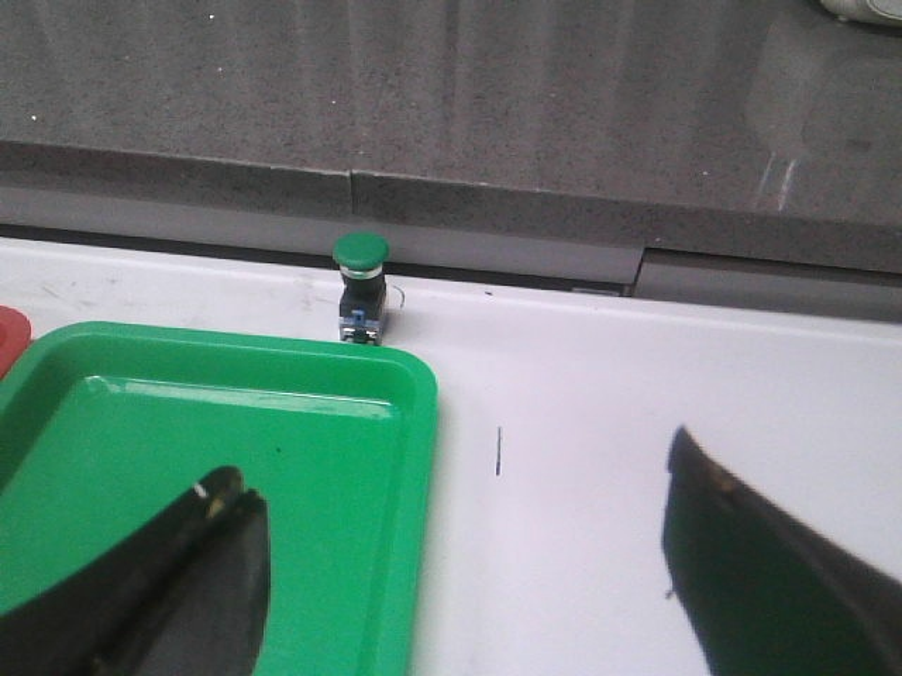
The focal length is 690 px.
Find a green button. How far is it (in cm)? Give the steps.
Pixel: (361, 252)
Edge pixels: (333, 252), (388, 252)
Span in pixels = 388 - 333 = 55 px
Actual span ~ 3.7 cm
Depth = focal length * actual span / span in pixels = 690 * 3.7 / 55 = 46.4 cm
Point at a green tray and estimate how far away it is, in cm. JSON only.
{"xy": [120, 414], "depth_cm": 44.3}
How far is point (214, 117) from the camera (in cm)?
55.3
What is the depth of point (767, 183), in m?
0.523
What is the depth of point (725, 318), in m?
0.549
